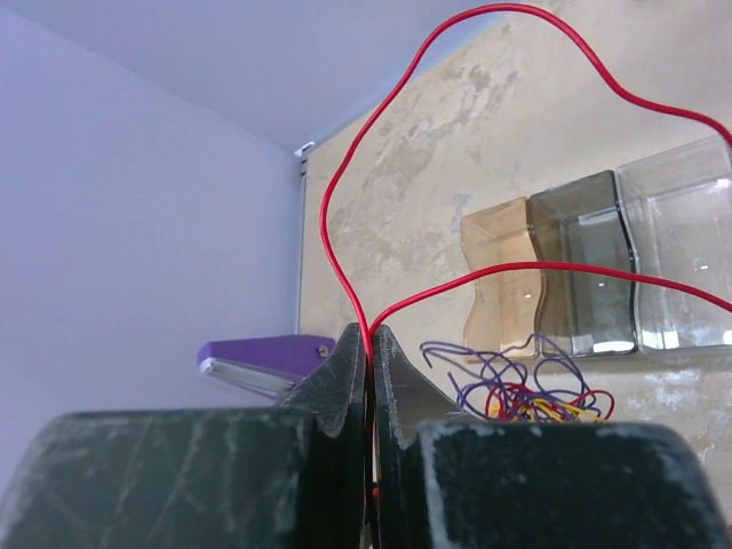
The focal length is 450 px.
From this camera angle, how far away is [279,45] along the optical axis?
0.703 meters

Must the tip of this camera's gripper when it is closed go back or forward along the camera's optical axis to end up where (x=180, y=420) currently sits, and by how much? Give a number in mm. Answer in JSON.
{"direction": "back", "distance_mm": 116}

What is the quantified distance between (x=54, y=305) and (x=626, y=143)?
28.42 inches

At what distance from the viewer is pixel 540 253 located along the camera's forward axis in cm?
43.3

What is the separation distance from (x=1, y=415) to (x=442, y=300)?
0.555 metres

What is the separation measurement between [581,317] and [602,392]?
74mm

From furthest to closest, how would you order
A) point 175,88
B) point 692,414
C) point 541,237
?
point 175,88, point 541,237, point 692,414

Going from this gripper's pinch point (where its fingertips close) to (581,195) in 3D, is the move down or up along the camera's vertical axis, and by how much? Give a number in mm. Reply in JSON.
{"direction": "up", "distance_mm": 100}

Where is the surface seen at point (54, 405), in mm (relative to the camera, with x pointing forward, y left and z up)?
(575, 415, -160)

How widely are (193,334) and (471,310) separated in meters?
0.464

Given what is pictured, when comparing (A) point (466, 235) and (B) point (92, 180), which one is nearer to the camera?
(A) point (466, 235)

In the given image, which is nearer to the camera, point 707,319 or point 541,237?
point 707,319

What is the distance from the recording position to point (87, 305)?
62.7cm

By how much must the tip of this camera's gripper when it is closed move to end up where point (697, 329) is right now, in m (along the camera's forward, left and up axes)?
(0.221, -0.270, -0.023)

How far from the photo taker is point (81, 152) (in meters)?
0.670

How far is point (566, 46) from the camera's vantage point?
0.521m

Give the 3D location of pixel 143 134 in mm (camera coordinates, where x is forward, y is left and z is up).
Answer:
(743, 386, 245)

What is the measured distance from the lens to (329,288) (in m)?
0.751

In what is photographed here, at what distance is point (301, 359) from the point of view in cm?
64.3

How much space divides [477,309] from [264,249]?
0.497 metres

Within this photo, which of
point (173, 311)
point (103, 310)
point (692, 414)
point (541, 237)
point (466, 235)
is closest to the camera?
point (692, 414)

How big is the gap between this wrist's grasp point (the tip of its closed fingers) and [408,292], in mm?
472

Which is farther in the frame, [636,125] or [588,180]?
[636,125]

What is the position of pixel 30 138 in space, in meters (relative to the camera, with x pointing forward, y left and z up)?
(0.626, 0.486, 0.201)

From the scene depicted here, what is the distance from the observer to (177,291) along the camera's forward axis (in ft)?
2.368

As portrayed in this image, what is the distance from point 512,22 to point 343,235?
39.2 cm

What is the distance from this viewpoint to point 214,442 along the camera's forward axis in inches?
1.26
